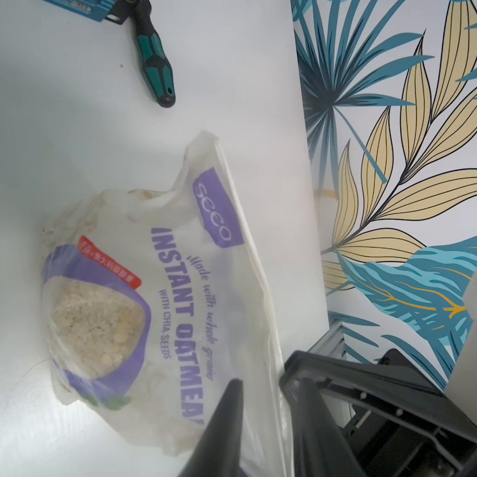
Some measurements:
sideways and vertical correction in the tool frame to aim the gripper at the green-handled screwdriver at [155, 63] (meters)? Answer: left by 0.118 meters, up by 0.114 meters
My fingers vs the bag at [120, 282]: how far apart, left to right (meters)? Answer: left by 0.074 meters
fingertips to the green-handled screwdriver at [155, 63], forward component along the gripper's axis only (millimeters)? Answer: 259 millimeters
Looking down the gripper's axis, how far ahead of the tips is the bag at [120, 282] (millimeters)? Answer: 47 millimeters
